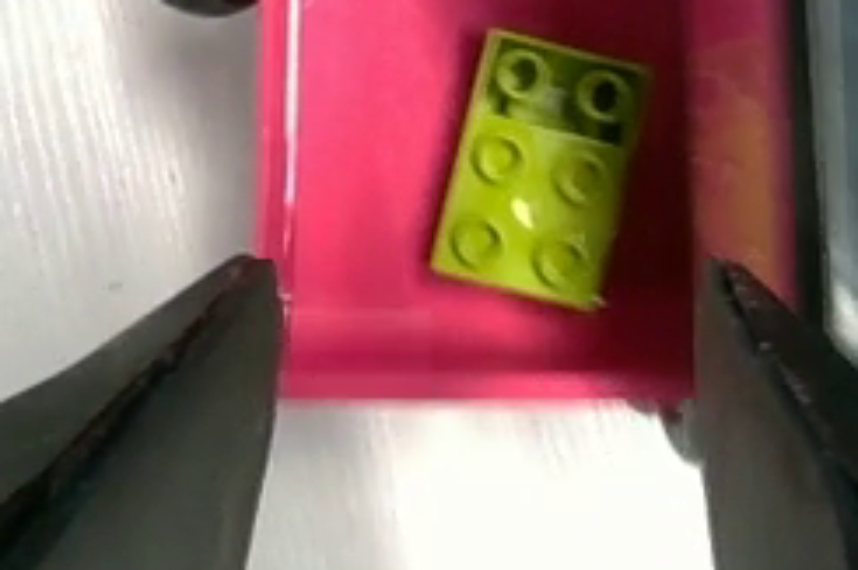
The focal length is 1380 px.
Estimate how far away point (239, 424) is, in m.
0.134
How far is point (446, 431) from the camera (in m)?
0.348
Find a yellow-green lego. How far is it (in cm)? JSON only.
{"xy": [544, 173], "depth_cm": 26.0}
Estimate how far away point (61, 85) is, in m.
0.343
